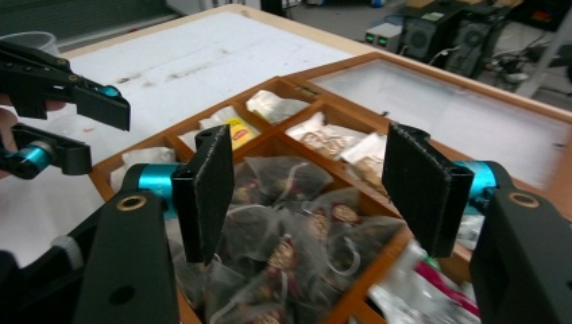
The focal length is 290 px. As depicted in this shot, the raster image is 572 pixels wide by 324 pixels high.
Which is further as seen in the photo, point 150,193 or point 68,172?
point 68,172

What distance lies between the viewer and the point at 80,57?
480mm

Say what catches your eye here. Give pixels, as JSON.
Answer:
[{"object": "yellow-tagged bag", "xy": [234, 128]}]

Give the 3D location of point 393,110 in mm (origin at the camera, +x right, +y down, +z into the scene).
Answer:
(122, -58, 333)

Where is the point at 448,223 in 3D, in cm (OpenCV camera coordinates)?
(4.2, 1.6, 7.5)

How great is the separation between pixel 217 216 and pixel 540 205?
8.2 centimetres

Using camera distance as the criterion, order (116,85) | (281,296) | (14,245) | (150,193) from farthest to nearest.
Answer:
1. (116,85)
2. (14,245)
3. (281,296)
4. (150,193)

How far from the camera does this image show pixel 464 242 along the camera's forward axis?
0.534ft

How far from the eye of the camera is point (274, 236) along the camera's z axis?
168 mm

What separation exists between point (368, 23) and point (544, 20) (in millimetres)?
1192

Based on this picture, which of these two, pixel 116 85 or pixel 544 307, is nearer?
pixel 544 307

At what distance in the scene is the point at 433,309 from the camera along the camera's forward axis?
0.475ft

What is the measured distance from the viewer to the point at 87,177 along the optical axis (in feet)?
0.926

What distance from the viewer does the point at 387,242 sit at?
0.544 feet

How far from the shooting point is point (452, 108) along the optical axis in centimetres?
33.1

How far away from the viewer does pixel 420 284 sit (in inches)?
6.01

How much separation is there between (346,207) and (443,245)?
0.114 meters

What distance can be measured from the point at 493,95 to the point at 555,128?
6.8 cm
